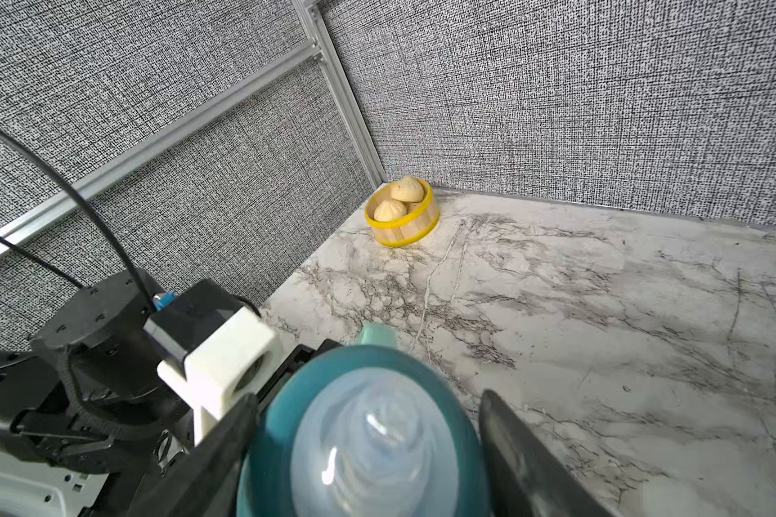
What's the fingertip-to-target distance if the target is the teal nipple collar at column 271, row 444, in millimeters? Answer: 32 millimeters
